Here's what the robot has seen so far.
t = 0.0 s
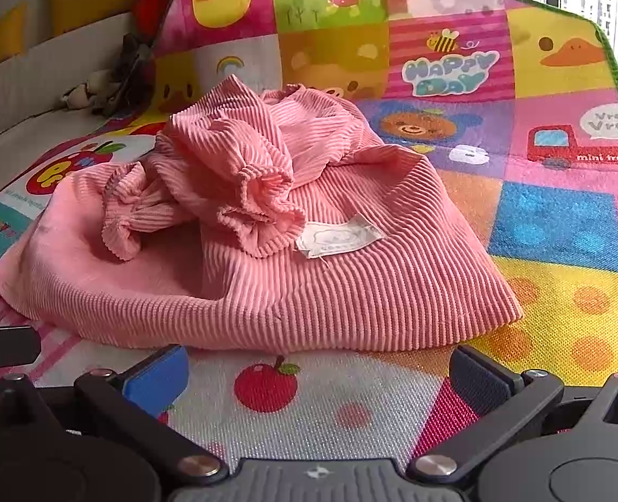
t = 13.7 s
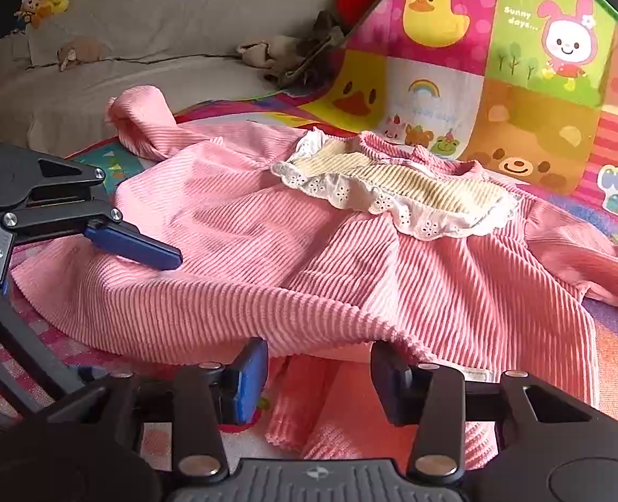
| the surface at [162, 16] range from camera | 138 centimeters. |
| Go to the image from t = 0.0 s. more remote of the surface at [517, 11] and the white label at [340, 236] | The surface at [517, 11]. |
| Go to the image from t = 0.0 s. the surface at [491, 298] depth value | 18 centimeters. |
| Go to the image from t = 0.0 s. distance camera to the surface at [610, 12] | 163 centimeters. |
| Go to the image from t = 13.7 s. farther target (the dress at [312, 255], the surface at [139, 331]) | The dress at [312, 255]. |
